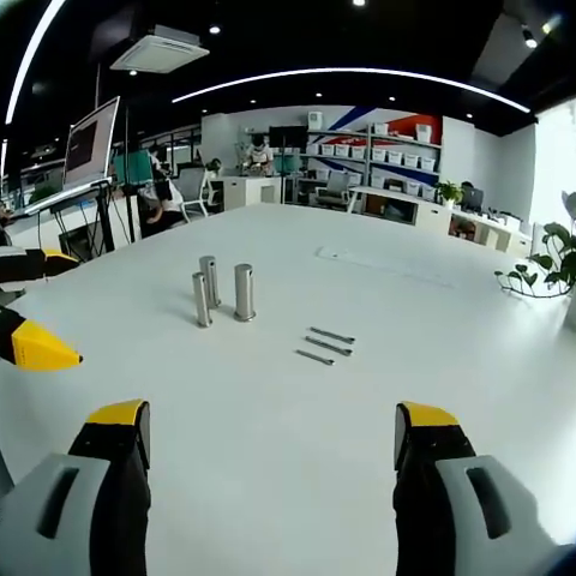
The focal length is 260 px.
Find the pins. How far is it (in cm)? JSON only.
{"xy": [245, 293], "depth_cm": 28.4}
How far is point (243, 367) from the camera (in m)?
0.229
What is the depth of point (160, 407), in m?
0.183
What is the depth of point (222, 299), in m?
0.342
